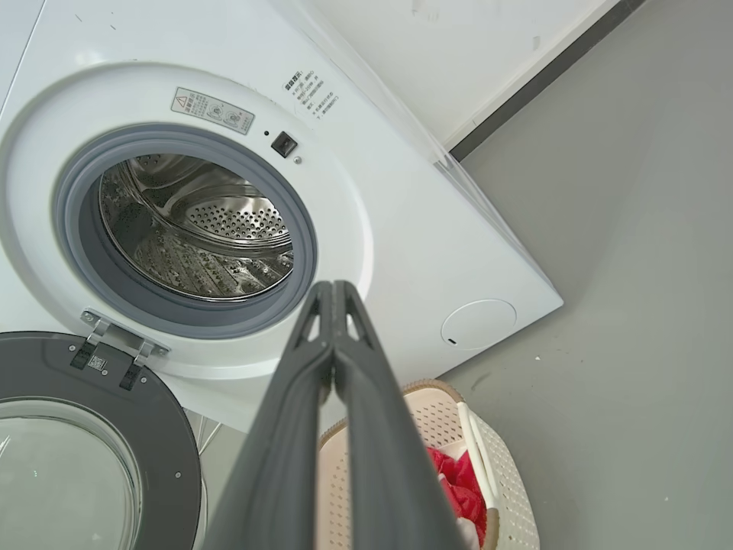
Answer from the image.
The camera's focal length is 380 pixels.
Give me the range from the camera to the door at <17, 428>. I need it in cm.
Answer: 42.7 cm
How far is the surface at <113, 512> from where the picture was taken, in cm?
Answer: 47.8 cm
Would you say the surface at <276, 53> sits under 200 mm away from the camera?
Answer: no
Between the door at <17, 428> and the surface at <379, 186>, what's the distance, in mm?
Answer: 545 mm
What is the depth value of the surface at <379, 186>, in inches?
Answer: 17.1 in
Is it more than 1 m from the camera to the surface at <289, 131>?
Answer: no
